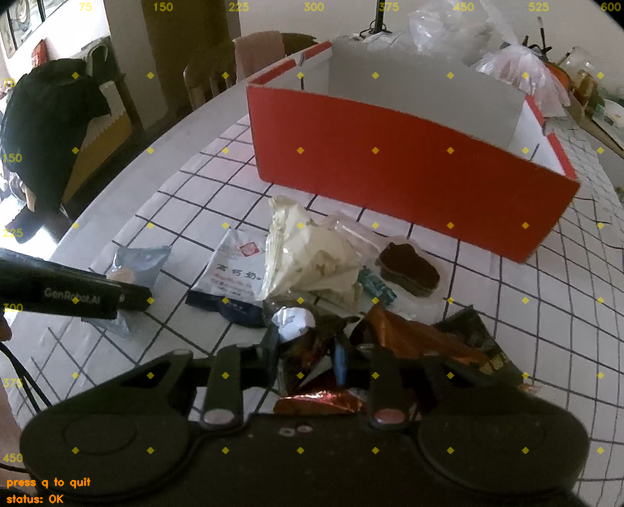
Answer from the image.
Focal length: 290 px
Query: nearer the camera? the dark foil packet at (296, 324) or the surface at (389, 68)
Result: the dark foil packet at (296, 324)
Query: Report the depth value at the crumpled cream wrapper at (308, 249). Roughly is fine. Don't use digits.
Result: one hundred sixty-four millimetres
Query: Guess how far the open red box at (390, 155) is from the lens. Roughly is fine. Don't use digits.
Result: one hundred ninety-eight millimetres
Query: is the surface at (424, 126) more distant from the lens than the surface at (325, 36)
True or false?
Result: false
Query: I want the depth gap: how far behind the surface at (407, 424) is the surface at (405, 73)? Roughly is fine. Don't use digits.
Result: two hundred forty-nine millimetres
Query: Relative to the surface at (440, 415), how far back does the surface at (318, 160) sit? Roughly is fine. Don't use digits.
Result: one hundred eighty millimetres
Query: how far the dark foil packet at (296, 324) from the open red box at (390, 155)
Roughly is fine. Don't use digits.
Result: one hundred forty-five millimetres
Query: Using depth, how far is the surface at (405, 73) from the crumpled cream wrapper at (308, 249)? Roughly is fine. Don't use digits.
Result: three hundred six millimetres
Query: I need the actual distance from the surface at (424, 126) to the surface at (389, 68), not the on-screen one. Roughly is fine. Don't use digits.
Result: two hundred twenty-one millimetres
